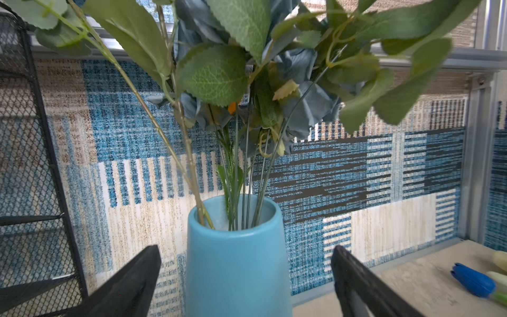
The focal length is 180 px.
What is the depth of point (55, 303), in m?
0.22
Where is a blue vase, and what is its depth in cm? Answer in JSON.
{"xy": [238, 280], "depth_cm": 10.7}
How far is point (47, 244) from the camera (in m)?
0.23
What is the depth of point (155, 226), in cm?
26.4
